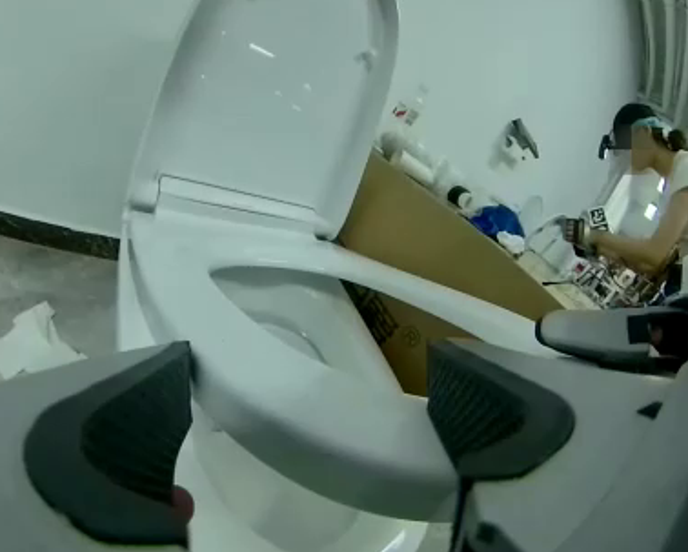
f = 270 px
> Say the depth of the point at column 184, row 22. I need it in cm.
20.8 centimetres
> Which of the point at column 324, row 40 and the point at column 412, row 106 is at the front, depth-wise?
The point at column 324, row 40
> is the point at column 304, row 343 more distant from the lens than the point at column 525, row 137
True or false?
False
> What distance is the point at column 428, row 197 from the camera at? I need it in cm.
45.0 centimetres
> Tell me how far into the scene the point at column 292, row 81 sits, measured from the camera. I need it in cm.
37.1 centimetres
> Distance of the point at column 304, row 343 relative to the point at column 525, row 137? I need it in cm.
132.1 centimetres
